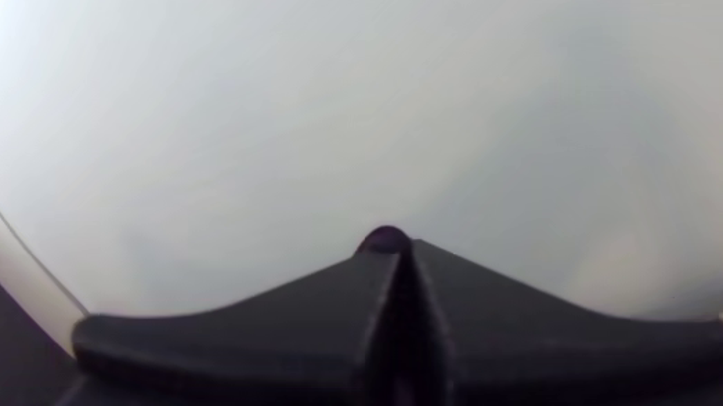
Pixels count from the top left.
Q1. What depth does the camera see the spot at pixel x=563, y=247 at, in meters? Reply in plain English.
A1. The spot at pixel x=563, y=247 is at a depth of 0.537 m.

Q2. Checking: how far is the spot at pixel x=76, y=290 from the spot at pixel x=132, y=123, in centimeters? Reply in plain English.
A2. The actual distance between the spot at pixel x=76, y=290 and the spot at pixel x=132, y=123 is close to 68.6 cm.

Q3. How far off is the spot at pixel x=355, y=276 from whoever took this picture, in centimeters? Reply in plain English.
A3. The range from the camera to the spot at pixel x=355, y=276 is 7.7 cm.

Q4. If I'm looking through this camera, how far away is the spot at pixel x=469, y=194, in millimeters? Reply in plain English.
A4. From the lens, the spot at pixel x=469, y=194 is about 520 mm away.

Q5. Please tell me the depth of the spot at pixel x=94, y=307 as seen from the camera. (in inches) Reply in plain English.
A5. The spot at pixel x=94, y=307 appears at a camera distance of 41.3 in.

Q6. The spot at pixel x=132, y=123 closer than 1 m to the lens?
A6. yes

